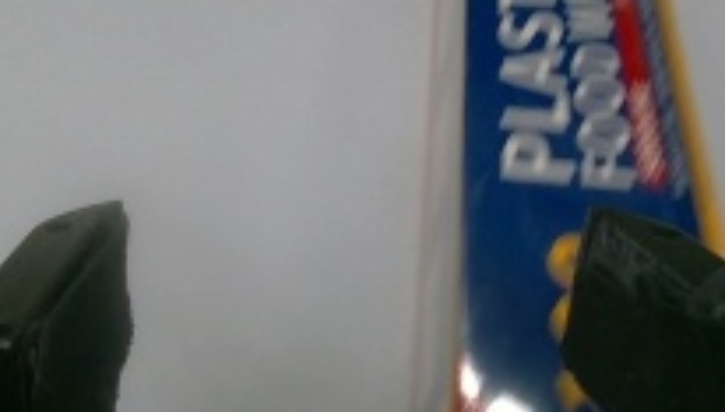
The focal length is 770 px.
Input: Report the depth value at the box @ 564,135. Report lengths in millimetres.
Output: roughly 175 millimetres
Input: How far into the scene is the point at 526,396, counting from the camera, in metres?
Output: roughly 0.132 metres
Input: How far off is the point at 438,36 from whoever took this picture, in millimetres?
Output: roughly 273 millimetres
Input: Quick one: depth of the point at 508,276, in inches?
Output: roughly 6.0 inches
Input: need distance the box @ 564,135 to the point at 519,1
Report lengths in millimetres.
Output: roughly 44 millimetres
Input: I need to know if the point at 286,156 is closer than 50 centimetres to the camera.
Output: yes
